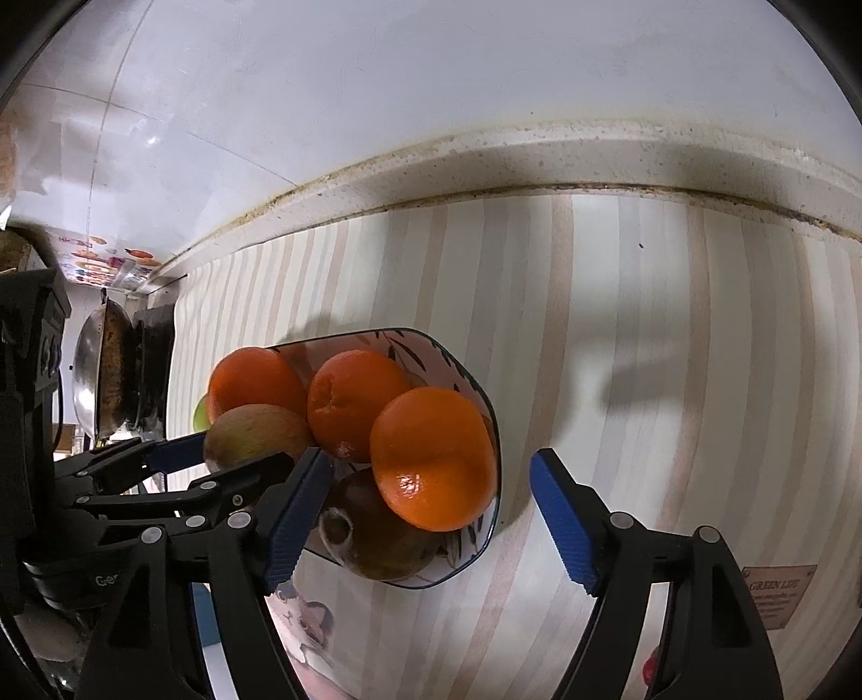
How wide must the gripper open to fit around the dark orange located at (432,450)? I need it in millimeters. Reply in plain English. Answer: It measures about 49 mm.
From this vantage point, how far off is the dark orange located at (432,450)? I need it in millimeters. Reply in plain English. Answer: Somewhere near 118 mm.
